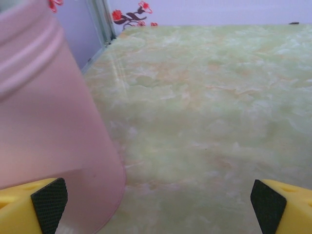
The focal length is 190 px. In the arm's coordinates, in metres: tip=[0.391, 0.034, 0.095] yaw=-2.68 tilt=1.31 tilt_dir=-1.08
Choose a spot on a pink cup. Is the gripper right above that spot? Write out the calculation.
Pink cup: at (49, 122)
Going straight down, the gripper lands at: (169, 227)
Offset right in the picture ≈ -0.047 m
Offset up in the picture ≈ 0.012 m
Picture right, in the arm's axes = (cos(yaw), sin(yaw)) = (cos(-2.68), sin(-2.68)) = (-0.895, -0.445)
Picture up, in the arm's axes = (-sin(yaw), cos(yaw)) = (0.445, -0.895)
Move = offset right · picture right + offset up · picture up = -0.047 · (-0.895, -0.445) + 0.012 · (0.445, -0.895) = (0.047, 0.010) m
Target = tip + move = (0.391, 0.034) + (0.047, 0.010) = (0.438, 0.044) m
Distance to move = √(0.047² + 0.010²) = 0.048 m
Lined up (within 0.02 m)? 0.048 ≥ 0.02, so no
